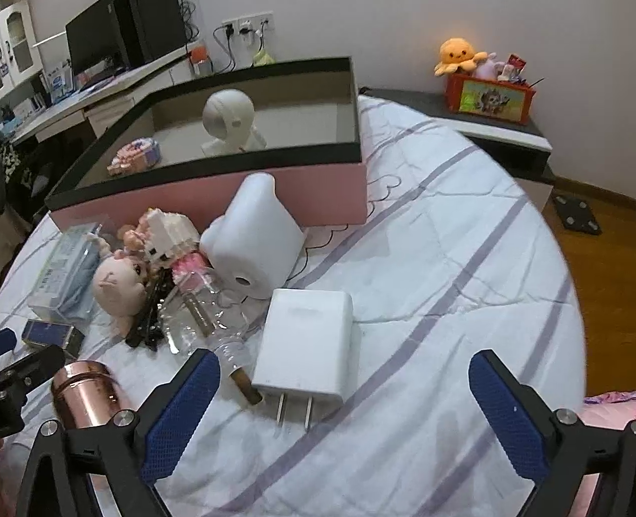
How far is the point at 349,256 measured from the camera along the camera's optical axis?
0.603ft

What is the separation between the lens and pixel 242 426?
4.94 inches

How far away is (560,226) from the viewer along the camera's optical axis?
1082 millimetres

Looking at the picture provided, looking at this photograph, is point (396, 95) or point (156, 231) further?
point (396, 95)

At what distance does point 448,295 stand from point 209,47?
1.53 m

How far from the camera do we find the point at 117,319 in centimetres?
16.9

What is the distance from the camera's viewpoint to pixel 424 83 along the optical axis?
111.3cm

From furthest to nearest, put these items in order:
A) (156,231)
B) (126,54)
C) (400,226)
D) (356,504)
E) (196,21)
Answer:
(196,21)
(126,54)
(400,226)
(156,231)
(356,504)

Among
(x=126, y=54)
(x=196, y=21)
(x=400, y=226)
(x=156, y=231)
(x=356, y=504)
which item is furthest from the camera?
(x=196, y=21)

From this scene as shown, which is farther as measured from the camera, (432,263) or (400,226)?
(400,226)

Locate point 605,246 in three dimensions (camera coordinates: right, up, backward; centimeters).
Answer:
(134.7, 6.9, -98.0)

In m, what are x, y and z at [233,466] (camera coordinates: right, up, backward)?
(-0.040, -0.093, -0.112)

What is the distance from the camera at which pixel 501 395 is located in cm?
7.5

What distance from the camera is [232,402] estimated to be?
0.13 m

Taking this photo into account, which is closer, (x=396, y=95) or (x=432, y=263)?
(x=432, y=263)

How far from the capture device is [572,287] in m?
0.15

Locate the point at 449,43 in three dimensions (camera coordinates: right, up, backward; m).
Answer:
(0.460, 0.796, -0.852)

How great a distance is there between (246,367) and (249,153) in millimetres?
116

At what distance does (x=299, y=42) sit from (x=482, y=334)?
4.474ft

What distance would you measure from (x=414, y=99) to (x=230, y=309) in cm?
120.4

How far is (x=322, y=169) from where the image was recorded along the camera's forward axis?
172 millimetres

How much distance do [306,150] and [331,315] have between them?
92mm

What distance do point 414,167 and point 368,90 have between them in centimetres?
107.4
